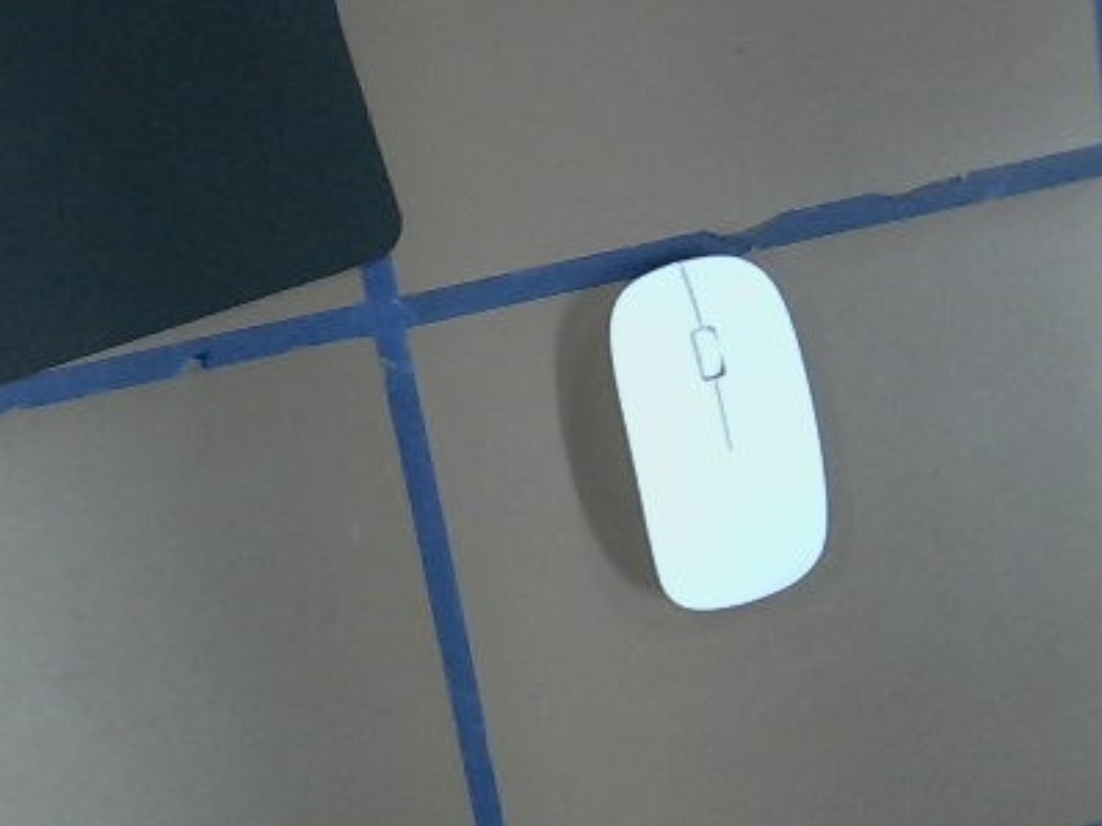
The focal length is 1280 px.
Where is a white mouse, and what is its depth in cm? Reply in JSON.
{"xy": [708, 363], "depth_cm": 38.8}
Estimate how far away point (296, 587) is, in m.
0.414
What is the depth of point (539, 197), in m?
0.393
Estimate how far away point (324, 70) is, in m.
0.377
